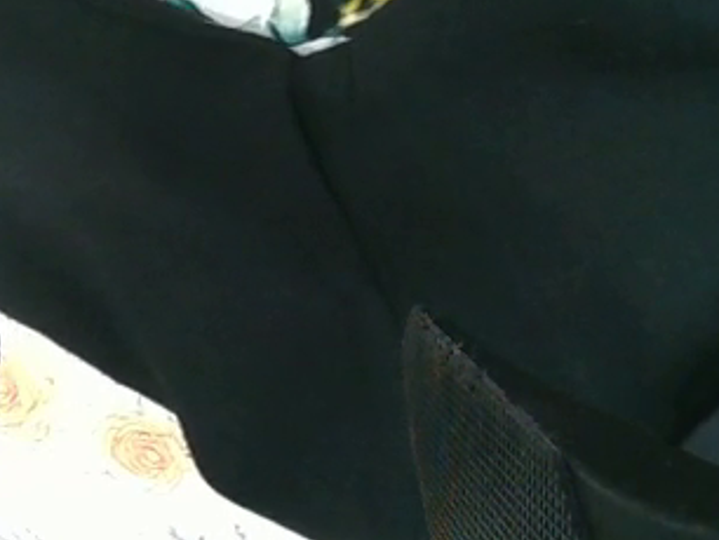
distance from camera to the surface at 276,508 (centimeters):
21.7
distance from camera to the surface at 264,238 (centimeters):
19.4
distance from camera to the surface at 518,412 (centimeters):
10.3
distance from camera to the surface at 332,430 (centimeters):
20.9
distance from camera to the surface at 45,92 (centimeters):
18.5
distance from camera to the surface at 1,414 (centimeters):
24.2
